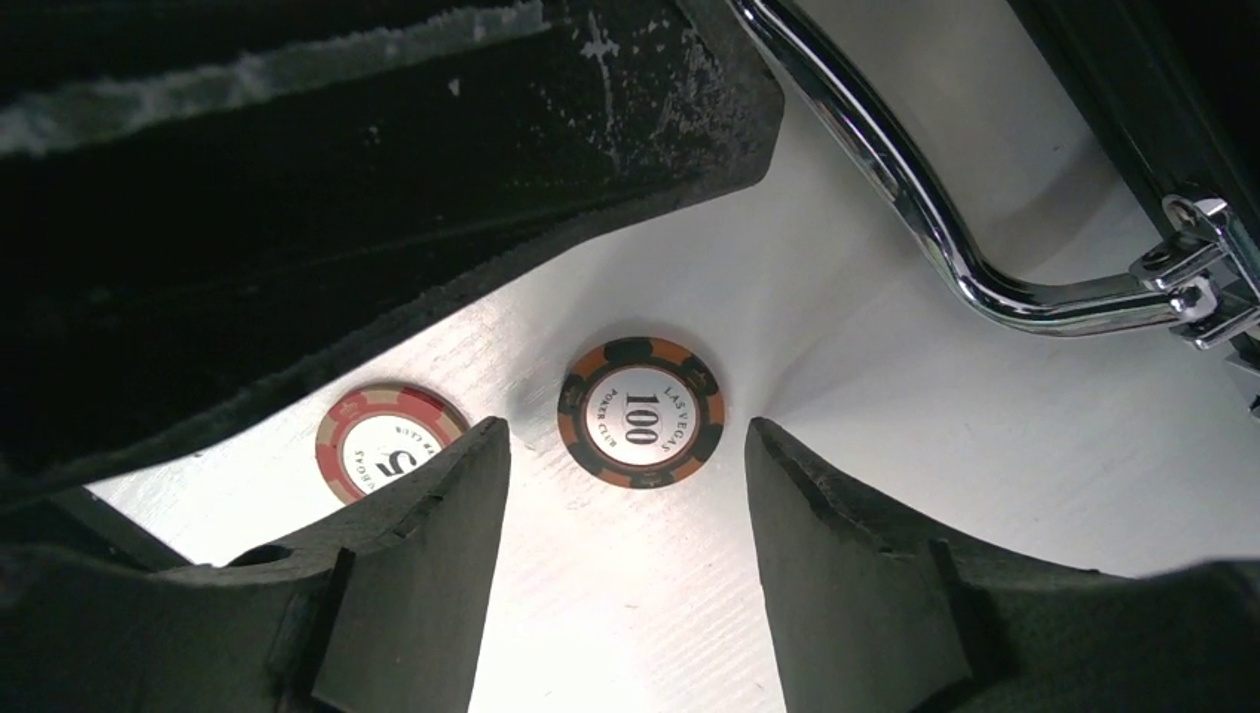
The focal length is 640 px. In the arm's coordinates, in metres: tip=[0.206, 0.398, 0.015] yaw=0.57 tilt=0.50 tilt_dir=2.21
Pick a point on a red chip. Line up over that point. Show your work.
Red chip: at (391, 422)
Going straight down, the gripper lands at: (629, 418)
Offset right in the image ≈ -0.058 m
Offset up in the image ≈ -0.001 m
Image right, in the arm's axes = (cos(yaw), sin(yaw)) = (cos(0.57), sin(0.57)) = (0.842, 0.540)
Image up, in the arm's axes = (-sin(yaw), cos(yaw)) = (-0.540, 0.842)
Move = offset right × image right + offset up × image up = -0.058 × (0.842, 0.540) + (-0.001) × (-0.540, 0.842) = (-0.048, -0.032) m
New position = tip + move = (0.206, 0.398) + (-0.048, -0.032) = (0.158, 0.366) m
Distance to move = √((-0.048)² + (-0.032)²) = 0.058 m
Lined up already (within 0.02 m)? 0.058 ≥ 0.02, so no
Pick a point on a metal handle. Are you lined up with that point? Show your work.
Metal handle: at (1104, 305)
Going straight down, the gripper lands at: (629, 418)
Offset right in the image ≈ 0.090 m
Offset up in the image ≈ 0.037 m
Image right, in the arm's axes = (cos(yaw), sin(yaw)) = (cos(0.57), sin(0.57)) = (0.842, 0.540)
Image up, in the arm's axes = (-sin(yaw), cos(yaw)) = (-0.540, 0.842)
Move = offset right × image right + offset up × image up = 0.090 × (0.842, 0.540) + 0.037 × (-0.540, 0.842) = (0.056, 0.080) m
New position = tip + move = (0.206, 0.398) + (0.056, 0.080) = (0.262, 0.478) m
Distance to move = √(0.056² + 0.080²) = 0.098 m
Lined up (within 0.02 m)? 0.098 ≥ 0.02, so no
